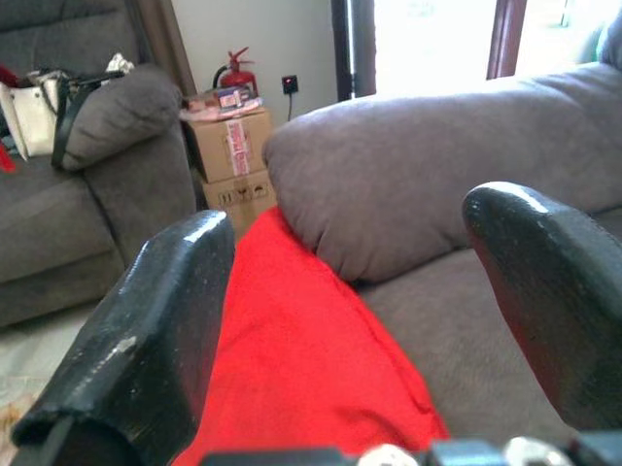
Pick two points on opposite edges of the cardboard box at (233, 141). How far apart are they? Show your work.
Real size ≈ 16.3 cm
Edges: (229, 120), (240, 175)
Size in the image = √((240 − 229)² + (175 − 120)²) = 56 px
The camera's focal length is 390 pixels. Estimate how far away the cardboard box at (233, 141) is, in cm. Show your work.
Depth = focal length × real size / size in the image = 390 × 16.3 / 56 = 113.5 cm
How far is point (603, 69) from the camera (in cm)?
61.2
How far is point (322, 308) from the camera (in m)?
0.357
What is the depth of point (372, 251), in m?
0.411
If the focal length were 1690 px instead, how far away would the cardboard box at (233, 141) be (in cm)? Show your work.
Depth = focal length × real size / size in the image = 1690 × 16.3 / 56 = 491.9 cm
